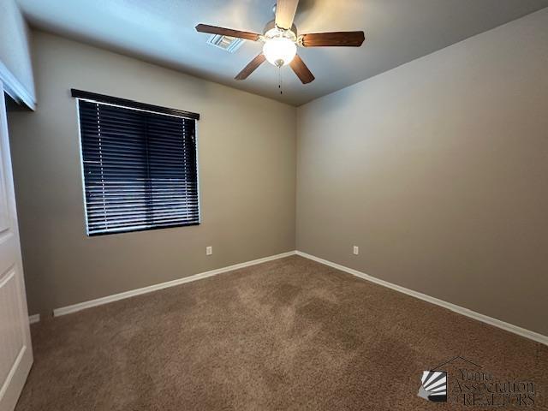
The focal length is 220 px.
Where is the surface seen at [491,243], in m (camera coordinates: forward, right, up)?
(1.94, 1.95, -0.34)

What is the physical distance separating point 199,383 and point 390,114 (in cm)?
311

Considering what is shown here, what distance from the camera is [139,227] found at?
2475 millimetres

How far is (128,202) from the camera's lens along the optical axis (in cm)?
240

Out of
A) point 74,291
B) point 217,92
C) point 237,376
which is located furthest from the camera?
point 217,92

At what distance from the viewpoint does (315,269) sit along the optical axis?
325 cm

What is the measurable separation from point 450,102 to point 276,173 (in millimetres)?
2285

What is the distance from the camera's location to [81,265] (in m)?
2.18

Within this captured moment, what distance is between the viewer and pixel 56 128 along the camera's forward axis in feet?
6.57

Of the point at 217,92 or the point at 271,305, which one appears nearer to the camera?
the point at 271,305

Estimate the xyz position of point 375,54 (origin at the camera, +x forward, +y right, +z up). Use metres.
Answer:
(2.21, 1.04, 1.54)

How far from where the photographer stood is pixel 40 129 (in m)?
1.95

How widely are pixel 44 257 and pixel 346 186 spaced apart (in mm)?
3413

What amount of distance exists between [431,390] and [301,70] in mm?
2492

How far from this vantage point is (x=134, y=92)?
2.36 meters

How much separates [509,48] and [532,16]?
20 cm

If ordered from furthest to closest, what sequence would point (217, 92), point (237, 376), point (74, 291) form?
1. point (217, 92)
2. point (74, 291)
3. point (237, 376)

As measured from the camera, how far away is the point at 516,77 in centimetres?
176

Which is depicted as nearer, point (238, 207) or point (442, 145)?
point (442, 145)

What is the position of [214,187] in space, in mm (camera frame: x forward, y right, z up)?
(2979, -817, 241)

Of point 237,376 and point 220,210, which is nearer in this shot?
point 237,376

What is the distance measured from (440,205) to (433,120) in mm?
873

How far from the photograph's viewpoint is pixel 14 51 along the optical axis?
146 cm
